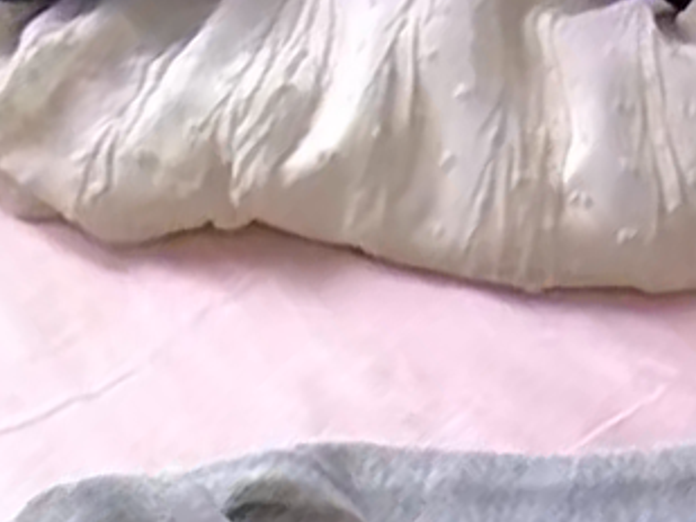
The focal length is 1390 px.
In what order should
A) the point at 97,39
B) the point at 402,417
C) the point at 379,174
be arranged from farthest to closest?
the point at 97,39, the point at 379,174, the point at 402,417

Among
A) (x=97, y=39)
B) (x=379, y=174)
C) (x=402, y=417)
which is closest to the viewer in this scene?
(x=402, y=417)

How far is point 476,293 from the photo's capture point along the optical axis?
0.435 meters

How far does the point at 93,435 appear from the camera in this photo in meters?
0.403

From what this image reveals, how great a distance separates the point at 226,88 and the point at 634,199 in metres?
0.143

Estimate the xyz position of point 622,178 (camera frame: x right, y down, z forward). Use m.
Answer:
(0.086, -0.026, 0.430)

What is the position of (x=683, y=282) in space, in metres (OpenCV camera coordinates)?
(0.104, 0.007, 0.426)

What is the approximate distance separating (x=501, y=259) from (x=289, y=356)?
7.3 cm

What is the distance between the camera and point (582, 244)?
1.409 feet

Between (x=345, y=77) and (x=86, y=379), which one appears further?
(x=345, y=77)

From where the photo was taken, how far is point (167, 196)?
460 millimetres

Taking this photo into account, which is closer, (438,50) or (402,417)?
(402,417)

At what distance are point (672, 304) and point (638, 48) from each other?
0.297 ft

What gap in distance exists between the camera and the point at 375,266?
0.449 meters

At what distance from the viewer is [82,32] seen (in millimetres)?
497

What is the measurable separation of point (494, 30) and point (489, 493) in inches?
7.33

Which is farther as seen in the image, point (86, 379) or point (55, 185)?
point (55, 185)

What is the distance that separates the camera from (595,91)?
45.3 cm

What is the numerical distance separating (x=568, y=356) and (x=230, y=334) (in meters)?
0.105

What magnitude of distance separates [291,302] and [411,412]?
0.201 feet

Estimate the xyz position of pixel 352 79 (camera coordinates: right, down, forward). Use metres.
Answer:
(0.002, -0.060, 0.464)

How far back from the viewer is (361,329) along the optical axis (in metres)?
0.430

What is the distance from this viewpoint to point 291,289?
448 millimetres
